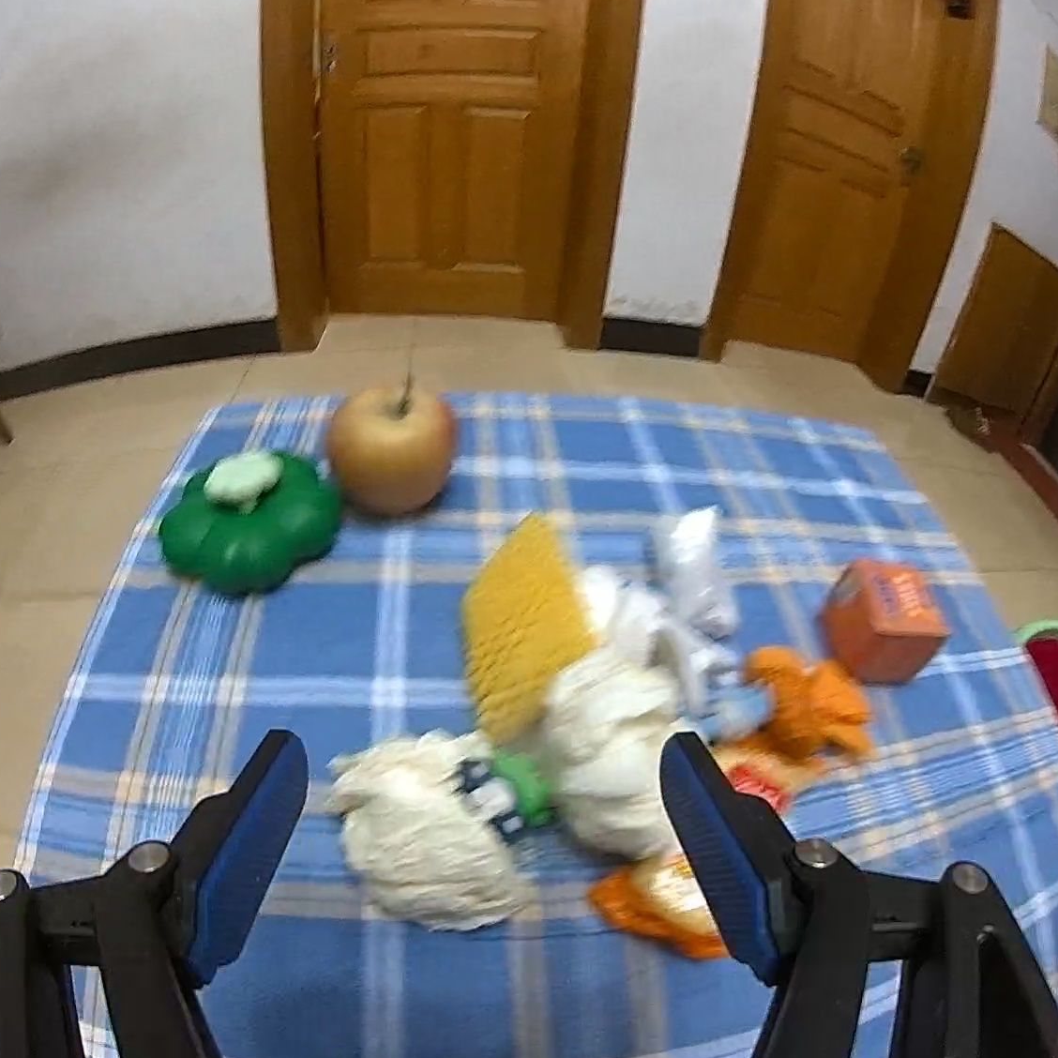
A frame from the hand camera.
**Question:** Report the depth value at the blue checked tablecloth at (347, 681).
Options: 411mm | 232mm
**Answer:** 232mm

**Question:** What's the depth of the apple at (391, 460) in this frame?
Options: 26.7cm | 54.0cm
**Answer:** 26.7cm

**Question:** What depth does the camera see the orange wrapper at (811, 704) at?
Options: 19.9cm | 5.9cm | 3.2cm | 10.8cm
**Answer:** 19.9cm

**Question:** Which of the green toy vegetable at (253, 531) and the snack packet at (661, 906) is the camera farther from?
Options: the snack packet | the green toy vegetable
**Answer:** the green toy vegetable

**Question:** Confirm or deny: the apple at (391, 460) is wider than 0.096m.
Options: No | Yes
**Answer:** No

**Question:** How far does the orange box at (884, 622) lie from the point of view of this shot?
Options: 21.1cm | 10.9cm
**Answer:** 21.1cm

